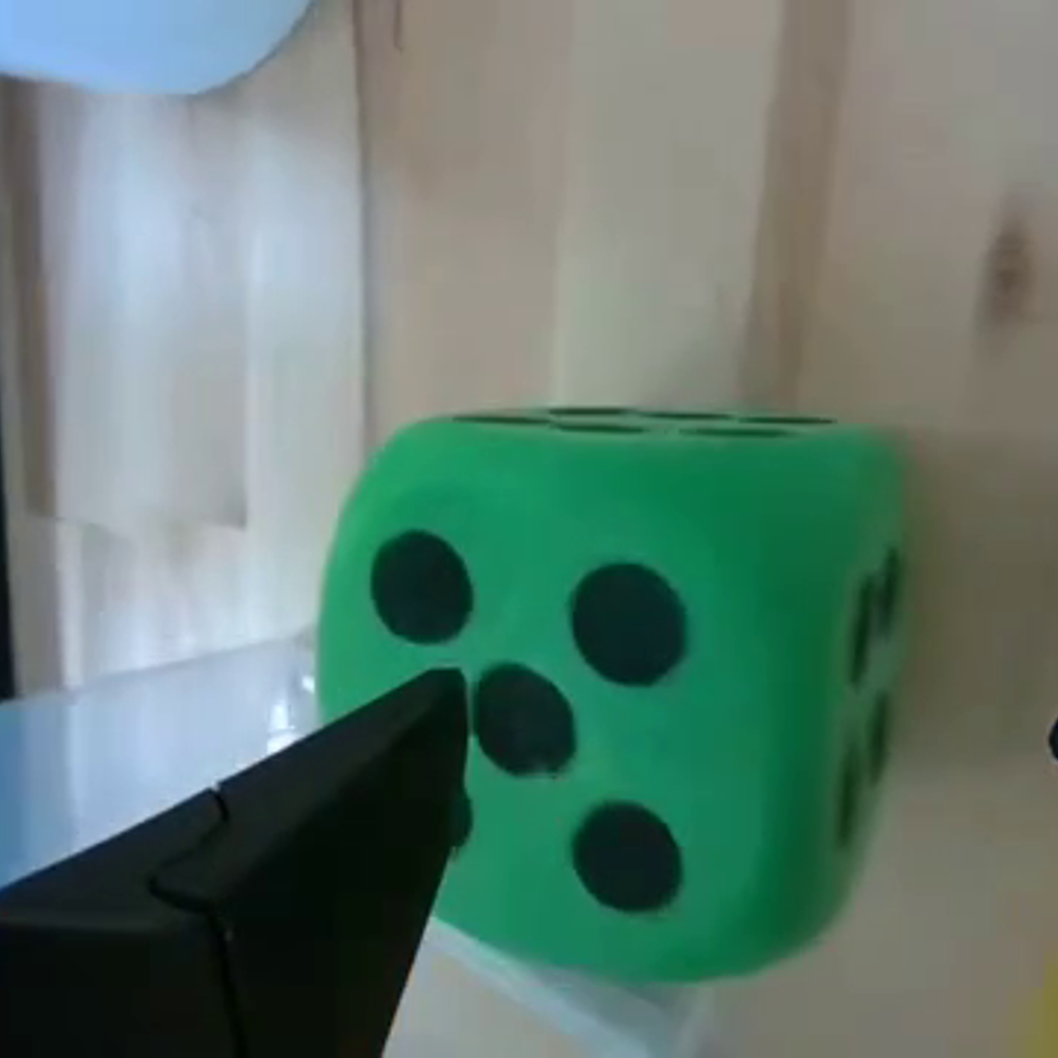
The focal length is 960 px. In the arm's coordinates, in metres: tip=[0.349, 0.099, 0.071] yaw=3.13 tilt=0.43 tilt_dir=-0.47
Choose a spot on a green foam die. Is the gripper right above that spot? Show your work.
Green foam die: pixel (606, 721)
Going straight down, the gripper lands at: (780, 686)
Error right in the picture ≈ -0.023 m
Error up in the picture ≈ -0.007 m
Picture right, in the arm's axes = (cos(yaw), sin(yaw)) = (cos(3.13), sin(3.13)) = (-1.000, 0.012)
Picture up, in the arm's axes = (-sin(yaw), cos(yaw)) = (-0.012, -1.000)
Move = error right × picture right + error up × picture up = -0.023 × (-1.000, 0.012) + (-0.007) × (-0.012, -1.000) = (0.023, 0.007) m
New position = tip + move = (0.349, 0.099) + (0.023, 0.007) = (0.372, 0.106) m
Length of the move = √(0.023² + 0.007²) = 0.024 m
Lined up (within 0.02 m)? 0.024 ≥ 0.02, so no
